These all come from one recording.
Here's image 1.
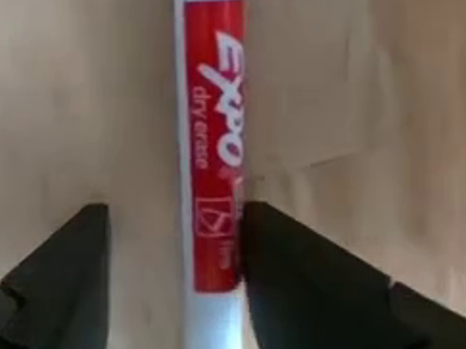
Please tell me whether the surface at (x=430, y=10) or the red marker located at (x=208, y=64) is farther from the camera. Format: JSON {"result": "surface at (x=430, y=10)"}
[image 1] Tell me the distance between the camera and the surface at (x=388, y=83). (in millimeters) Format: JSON {"result_mm": 111}
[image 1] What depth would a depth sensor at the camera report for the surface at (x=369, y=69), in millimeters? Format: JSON {"result_mm": 110}
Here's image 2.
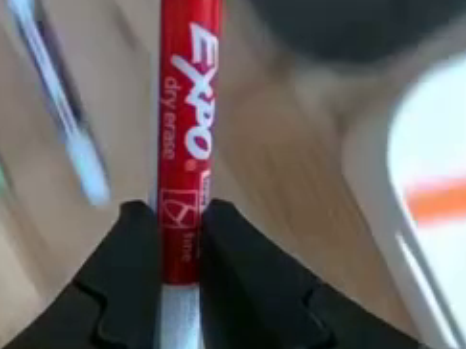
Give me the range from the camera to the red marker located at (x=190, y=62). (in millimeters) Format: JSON {"result_mm": 86}
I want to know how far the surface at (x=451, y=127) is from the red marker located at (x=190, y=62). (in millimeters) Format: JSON {"result_mm": 180}
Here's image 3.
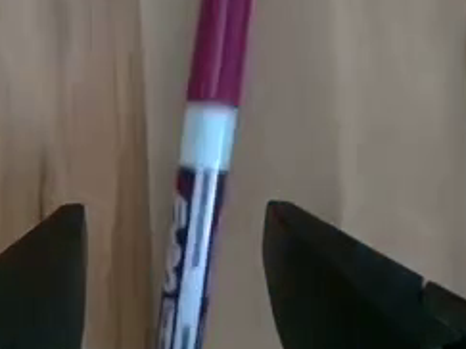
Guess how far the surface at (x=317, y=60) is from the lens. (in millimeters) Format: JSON {"result_mm": 148}
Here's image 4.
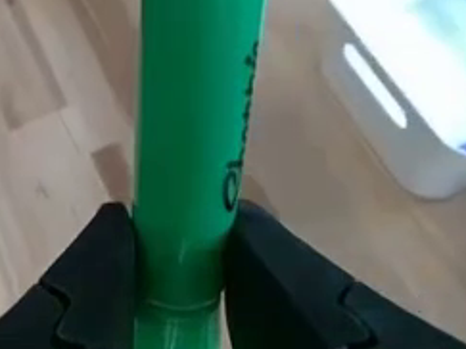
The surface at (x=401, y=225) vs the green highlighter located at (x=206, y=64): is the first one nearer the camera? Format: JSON {"result": false}
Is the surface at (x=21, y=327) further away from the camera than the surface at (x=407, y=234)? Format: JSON {"result": false}
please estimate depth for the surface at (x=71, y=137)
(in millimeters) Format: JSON {"result_mm": 403}
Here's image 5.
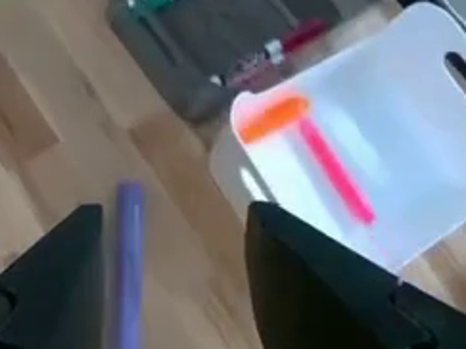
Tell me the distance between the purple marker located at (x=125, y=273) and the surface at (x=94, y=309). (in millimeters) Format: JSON {"result_mm": 336}
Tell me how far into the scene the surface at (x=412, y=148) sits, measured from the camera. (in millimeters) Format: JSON {"result_mm": 517}
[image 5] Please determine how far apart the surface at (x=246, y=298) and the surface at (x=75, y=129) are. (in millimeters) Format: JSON {"result_mm": 168}
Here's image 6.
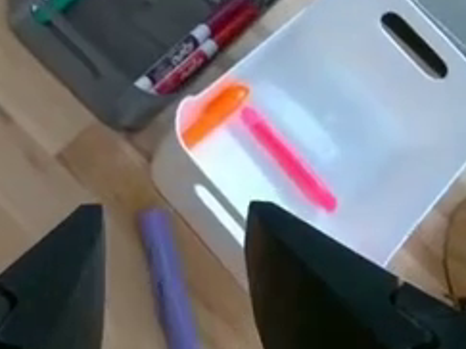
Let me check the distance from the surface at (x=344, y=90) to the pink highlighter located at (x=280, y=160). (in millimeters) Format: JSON {"result_mm": 84}
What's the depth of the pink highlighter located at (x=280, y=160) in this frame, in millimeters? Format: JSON {"result_mm": 433}
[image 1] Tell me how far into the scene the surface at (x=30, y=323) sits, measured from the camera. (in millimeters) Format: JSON {"result_mm": 63}
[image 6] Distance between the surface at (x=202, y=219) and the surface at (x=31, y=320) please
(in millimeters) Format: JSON {"result_mm": 314}
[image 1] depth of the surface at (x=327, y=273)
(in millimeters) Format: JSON {"result_mm": 81}
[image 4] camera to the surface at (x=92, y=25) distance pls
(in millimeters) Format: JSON {"result_mm": 438}
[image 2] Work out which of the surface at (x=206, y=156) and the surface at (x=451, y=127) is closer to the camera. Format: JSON {"result": "surface at (x=206, y=156)"}
